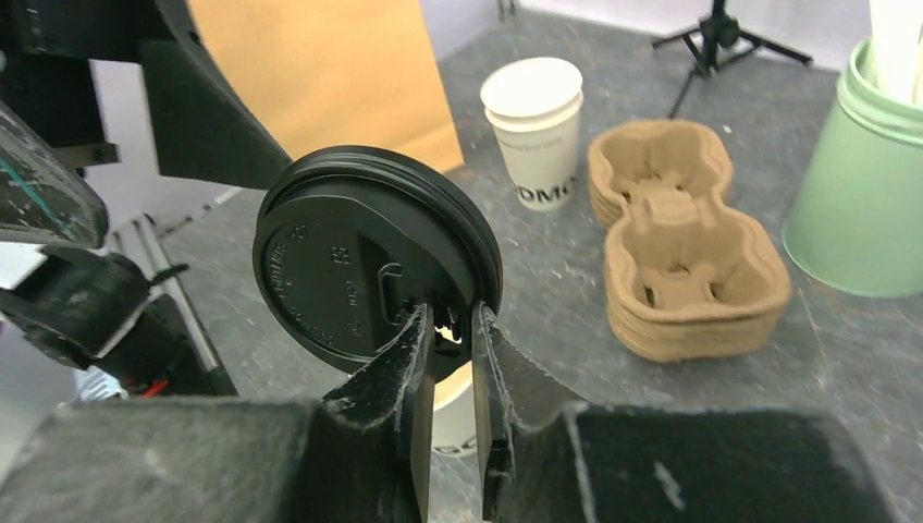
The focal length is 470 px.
The estimated length of the white paper cup near <530, 92> is 14.2 cm.
The brown moulded cup carrier has a width of 10.4 cm.
For the white paper cup near <530, 92> versus the black lid, closer to the camera is the black lid.
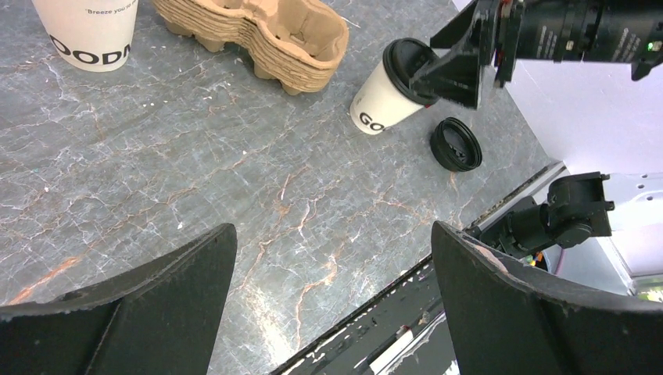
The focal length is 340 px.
The black lid near <454, 144> has a width of 9.2 cm.
For the white paper cup near <385, 101> versus the black lid near <454, 144>, closer to the camera is the white paper cup.
